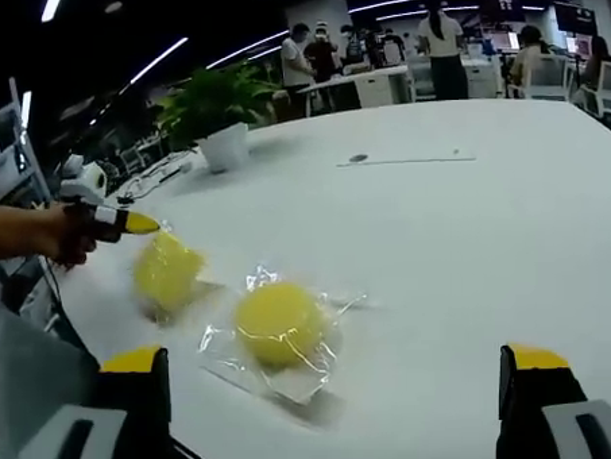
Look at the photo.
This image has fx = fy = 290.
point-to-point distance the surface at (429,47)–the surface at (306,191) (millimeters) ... 2441
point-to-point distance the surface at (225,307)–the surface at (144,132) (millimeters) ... 6145
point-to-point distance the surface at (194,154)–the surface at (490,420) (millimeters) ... 1491
